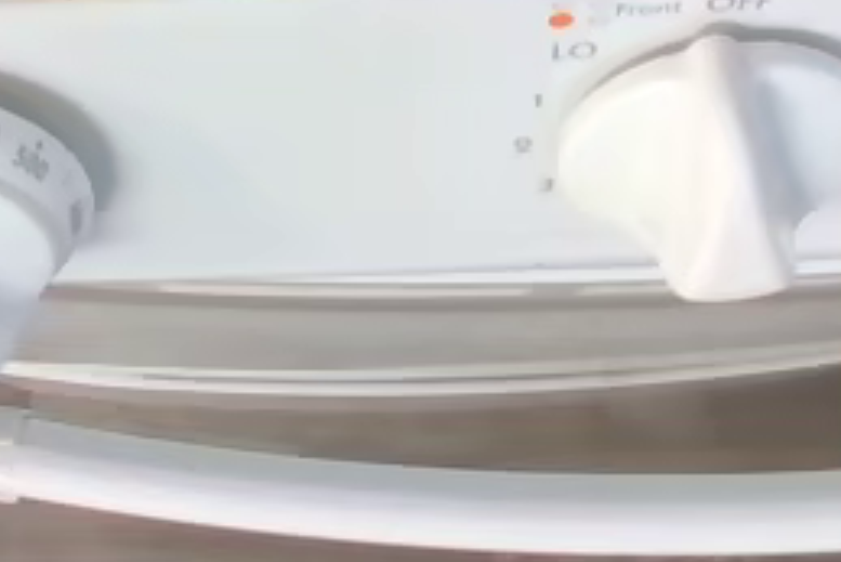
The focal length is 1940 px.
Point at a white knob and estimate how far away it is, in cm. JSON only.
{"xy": [725, 138], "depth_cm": 29.2}
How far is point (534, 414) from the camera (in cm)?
117.5
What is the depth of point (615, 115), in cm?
30.3
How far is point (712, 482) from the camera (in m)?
0.400
